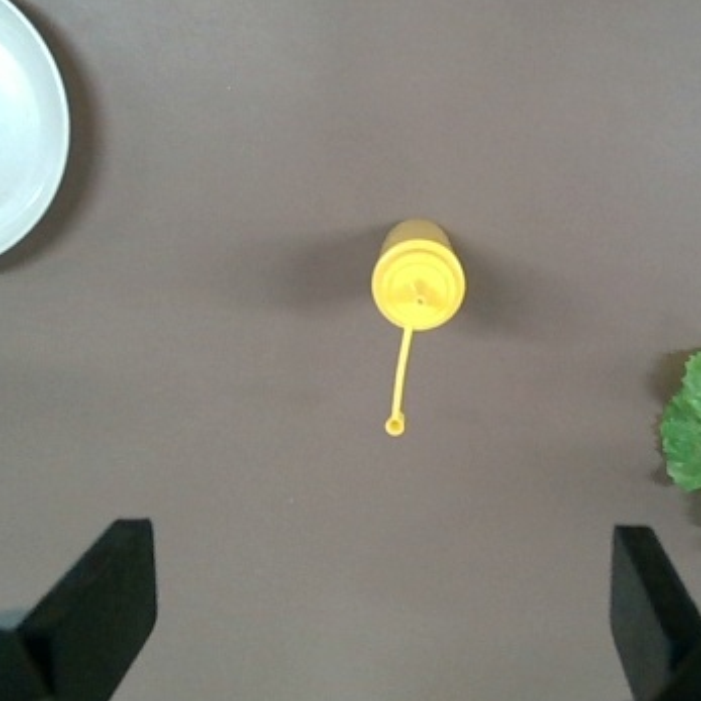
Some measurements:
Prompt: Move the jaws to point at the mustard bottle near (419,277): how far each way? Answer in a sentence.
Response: In the plane normal to the approach direction, the tool must move to align with the mustard bottle near (419,277) by 2 mm right and 23 mm up.

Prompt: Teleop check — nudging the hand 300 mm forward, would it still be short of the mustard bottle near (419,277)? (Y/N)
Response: N

